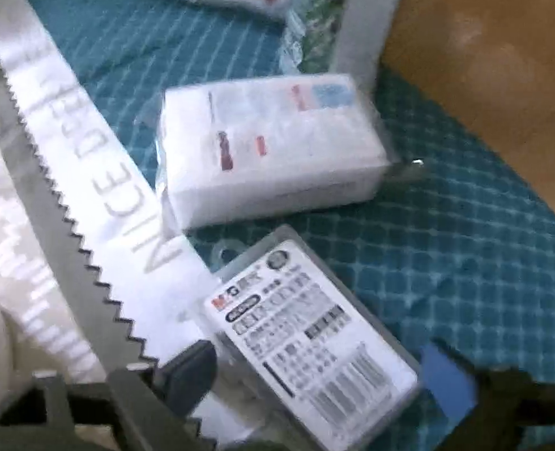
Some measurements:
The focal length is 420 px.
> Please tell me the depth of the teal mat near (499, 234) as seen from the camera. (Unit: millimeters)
181 millimeters, roughly.
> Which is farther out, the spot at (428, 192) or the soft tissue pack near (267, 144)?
The farther one is the spot at (428, 192).
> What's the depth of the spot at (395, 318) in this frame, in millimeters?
Somewhere near 160 millimeters.
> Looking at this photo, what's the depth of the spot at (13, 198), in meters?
It's roughly 0.178 meters from the lens.
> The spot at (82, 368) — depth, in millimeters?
Around 146 millimeters.
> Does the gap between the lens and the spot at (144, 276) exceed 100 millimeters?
Yep
